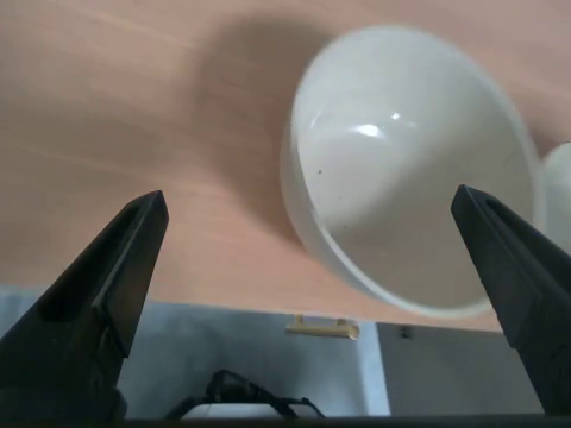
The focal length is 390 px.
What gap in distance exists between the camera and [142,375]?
0.86 metres

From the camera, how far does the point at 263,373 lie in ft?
3.18

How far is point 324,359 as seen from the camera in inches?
40.91

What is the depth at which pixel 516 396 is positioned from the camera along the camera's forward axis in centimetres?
64.0

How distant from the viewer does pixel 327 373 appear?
1.03m

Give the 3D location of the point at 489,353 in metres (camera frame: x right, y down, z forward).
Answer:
(0.364, 0.250, 0.687)

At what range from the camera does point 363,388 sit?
3.468 ft

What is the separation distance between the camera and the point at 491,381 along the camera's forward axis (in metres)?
0.68

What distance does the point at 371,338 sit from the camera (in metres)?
1.11

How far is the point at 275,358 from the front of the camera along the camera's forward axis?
39.01 inches
